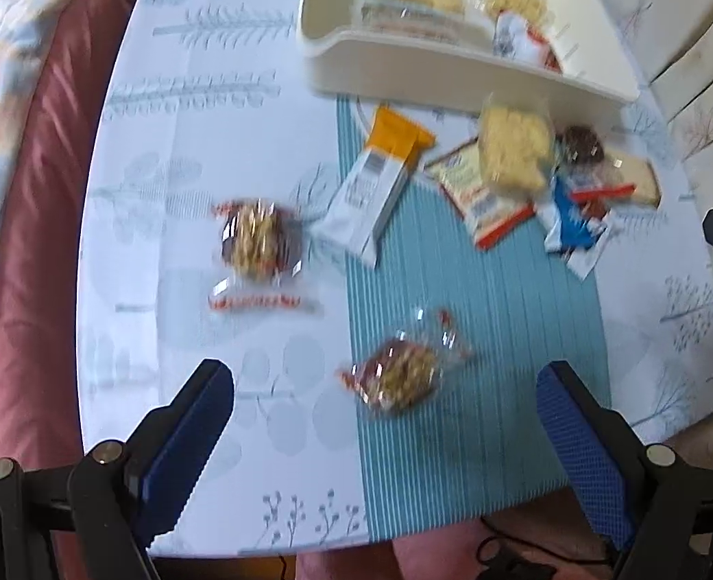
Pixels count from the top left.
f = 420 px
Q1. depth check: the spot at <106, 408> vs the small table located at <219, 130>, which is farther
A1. the small table located at <219, 130>

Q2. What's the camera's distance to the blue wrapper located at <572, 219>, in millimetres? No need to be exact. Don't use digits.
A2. three hundred eighteen millimetres

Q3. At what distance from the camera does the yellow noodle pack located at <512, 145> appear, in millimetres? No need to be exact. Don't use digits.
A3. three hundred eight millimetres

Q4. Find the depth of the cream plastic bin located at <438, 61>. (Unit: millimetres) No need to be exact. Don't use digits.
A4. two hundred seventy-eight millimetres

